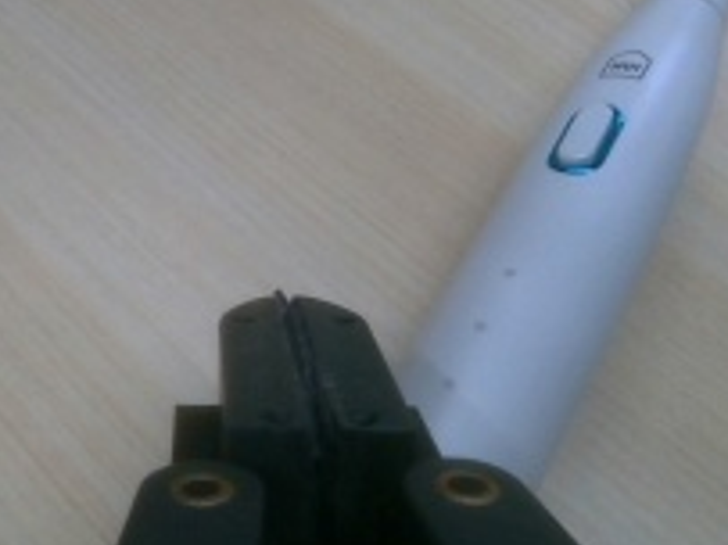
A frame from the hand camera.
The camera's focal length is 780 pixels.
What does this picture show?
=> A closed black gripper is over a light wood-grain surface, beside a pale, tapered device that looks like an electric toothbrush handle.
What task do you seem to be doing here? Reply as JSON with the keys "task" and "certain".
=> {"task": "possibly approaching or handling the pale handle on the wood-grain surface", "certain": false}
Quick one: the toothbrush handle at x=564, y=238 nearer the lens than pixel x=288, y=69? Yes or no?
=> Yes
How far does pixel x=277, y=152 lie from the point of view of this shot, in meters?
=> 0.156 metres
Next, the distance between the toothbrush handle at x=564, y=238 and pixel x=191, y=123. Use meters.
=> 0.074 metres
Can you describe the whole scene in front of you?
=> A pale, tapered handle, probably from an electric toothbrush, lies diagonally on a light wood-grain surface on the right. It has a button with a shiny blue-green rim, a small dark logo near its narrow end and three small dots in a row. My black gripper fingers are closed at the bottom of the view, covering part of it.
Find the distance between pixel x=191, y=123 and the camera. Use meters.
=> 0.157 metres
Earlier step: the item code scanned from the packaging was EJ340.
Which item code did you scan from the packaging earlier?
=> The item code I scanned was EJ340.
